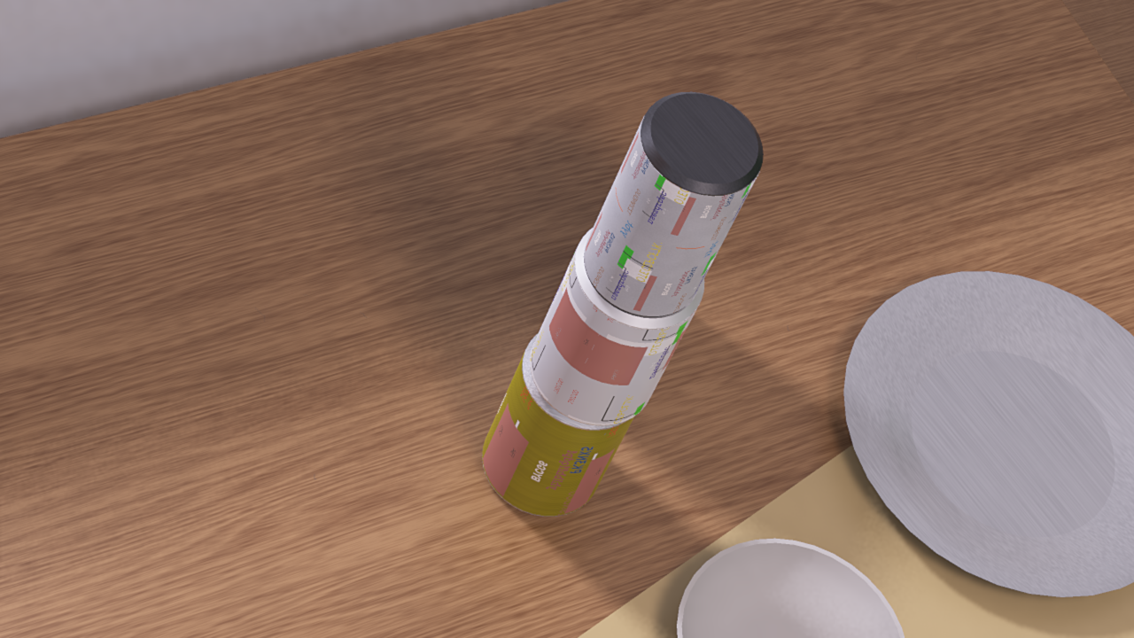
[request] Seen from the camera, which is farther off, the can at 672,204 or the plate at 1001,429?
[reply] The plate.
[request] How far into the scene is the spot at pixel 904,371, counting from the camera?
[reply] 1.87 m.
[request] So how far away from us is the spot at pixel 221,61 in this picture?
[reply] 1.92 m.
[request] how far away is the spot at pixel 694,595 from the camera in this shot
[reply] 1.71 m.
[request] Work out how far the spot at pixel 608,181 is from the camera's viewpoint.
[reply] 1.90 m.
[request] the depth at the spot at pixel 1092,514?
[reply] 1.85 m.
